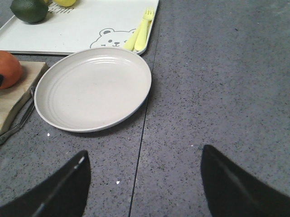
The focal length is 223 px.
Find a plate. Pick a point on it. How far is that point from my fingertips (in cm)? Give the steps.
Where the fingertips would meet: pixel (149, 164), depth: about 11.7 cm
Plate: pixel (93, 88), depth: about 40.8 cm
Ahead = object depth - fingertip depth = 40.8 - 11.7 = 29.1 cm
Right of the fingertips: about -9.5 cm
Down from the fingertips: about -5.9 cm
Total distance = sqrt(ahead^2 + right^2 + down^2) = sqrt(29.1^2 + (-9.5)^2 + (-5.9)^2) = 31.2 cm
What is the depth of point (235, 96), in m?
0.366
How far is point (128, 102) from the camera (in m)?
0.371
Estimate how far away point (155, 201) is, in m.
0.270
